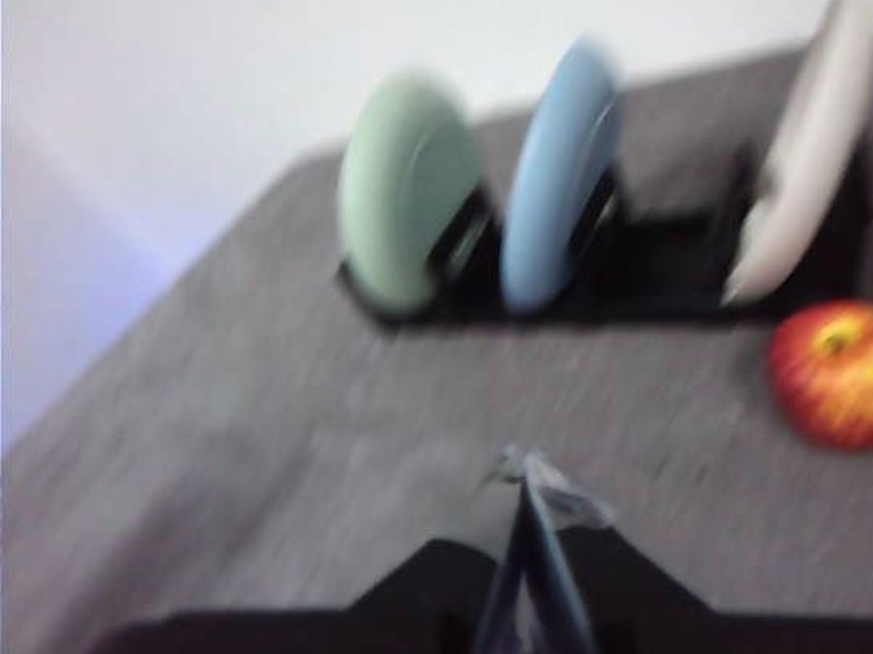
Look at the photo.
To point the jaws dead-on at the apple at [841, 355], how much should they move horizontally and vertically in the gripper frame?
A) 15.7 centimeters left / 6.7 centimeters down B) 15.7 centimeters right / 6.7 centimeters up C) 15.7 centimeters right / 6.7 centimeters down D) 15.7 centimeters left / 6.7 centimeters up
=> C
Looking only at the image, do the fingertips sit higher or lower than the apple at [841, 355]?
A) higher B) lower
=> B
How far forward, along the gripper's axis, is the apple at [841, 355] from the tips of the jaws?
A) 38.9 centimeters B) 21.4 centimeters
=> B
